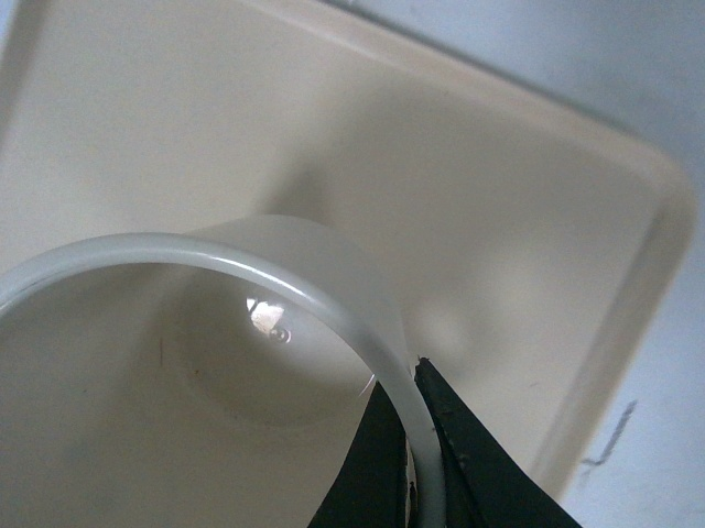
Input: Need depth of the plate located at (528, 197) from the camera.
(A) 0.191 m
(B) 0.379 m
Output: (A) 0.191 m
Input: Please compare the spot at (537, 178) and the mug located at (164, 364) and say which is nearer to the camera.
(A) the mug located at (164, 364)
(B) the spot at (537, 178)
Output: (A) the mug located at (164, 364)
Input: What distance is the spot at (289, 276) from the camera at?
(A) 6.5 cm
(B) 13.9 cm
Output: (A) 6.5 cm
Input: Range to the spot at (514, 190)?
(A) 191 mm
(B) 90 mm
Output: (A) 191 mm
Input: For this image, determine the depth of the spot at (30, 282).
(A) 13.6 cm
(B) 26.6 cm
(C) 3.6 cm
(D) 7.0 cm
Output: (D) 7.0 cm
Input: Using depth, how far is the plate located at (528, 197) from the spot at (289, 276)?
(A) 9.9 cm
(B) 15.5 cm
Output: (B) 15.5 cm
